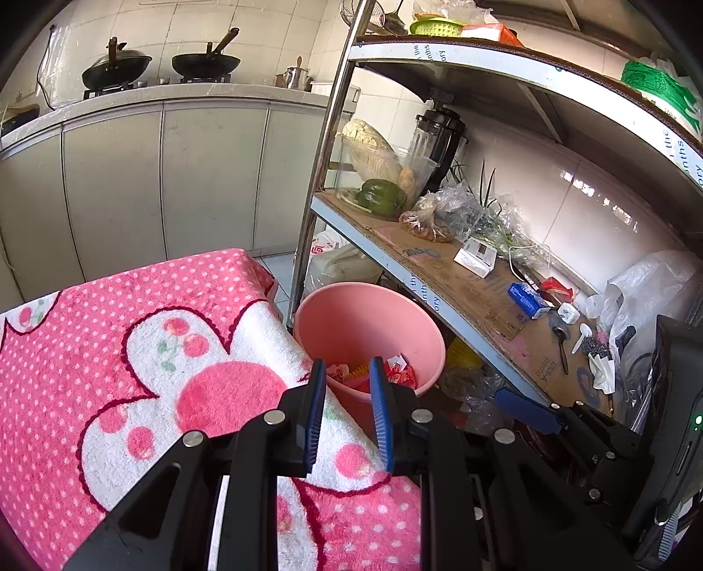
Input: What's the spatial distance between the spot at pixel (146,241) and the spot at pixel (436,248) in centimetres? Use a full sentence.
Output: Taking depth into account, the spot at pixel (146,241) and the spot at pixel (436,248) are 101.1 cm apart.
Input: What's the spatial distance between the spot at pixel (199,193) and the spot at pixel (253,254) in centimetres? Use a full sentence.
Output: Taking depth into account, the spot at pixel (199,193) and the spot at pixel (253,254) are 40.5 cm apart.
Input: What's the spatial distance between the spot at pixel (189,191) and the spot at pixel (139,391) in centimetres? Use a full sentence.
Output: Taking depth into account, the spot at pixel (189,191) and the spot at pixel (139,391) are 88.3 cm apart.
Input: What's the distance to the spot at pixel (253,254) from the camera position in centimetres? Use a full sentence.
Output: From the look of it, the spot at pixel (253,254) is 118.6 cm from the camera.
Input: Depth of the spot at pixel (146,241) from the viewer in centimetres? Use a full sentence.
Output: The camera is separated from the spot at pixel (146,241) by 81.3 cm.
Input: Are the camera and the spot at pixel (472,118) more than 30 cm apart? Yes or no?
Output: yes
